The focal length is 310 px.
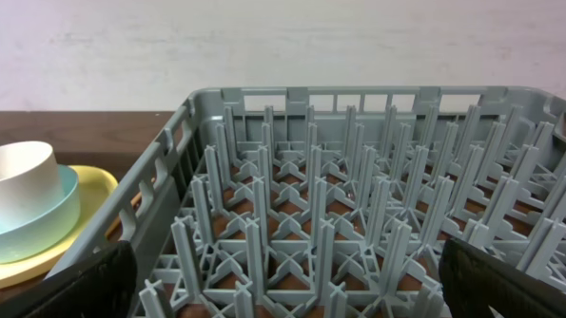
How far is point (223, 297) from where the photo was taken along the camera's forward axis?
0.255 metres

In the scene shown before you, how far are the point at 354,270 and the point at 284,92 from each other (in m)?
0.259

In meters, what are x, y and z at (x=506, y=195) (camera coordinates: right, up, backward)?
(0.191, -0.031, -0.263)

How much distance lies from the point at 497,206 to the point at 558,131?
210 mm

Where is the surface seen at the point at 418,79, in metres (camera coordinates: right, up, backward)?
(0.243, 0.144, -0.553)

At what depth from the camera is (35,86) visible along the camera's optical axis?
610 mm

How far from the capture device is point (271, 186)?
1.227 ft

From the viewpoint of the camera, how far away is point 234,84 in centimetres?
58.3

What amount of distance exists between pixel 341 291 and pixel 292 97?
1.019 ft

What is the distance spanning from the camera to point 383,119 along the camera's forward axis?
45.1 centimetres

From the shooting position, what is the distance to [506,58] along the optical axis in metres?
0.525

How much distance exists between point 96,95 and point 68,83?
0.055 meters

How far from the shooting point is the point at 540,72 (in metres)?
0.534

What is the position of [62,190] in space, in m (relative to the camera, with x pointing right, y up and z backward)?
(-0.233, -0.033, -0.323)

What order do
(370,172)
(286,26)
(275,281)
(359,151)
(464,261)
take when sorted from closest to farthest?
(464,261)
(275,281)
(370,172)
(359,151)
(286,26)

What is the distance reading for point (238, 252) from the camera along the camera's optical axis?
291 mm

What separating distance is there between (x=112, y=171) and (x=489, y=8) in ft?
2.073

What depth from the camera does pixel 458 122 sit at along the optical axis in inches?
17.79

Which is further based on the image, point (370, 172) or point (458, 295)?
point (370, 172)

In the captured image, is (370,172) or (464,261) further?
(370,172)

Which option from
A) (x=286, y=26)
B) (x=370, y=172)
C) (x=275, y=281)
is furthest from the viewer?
(x=286, y=26)
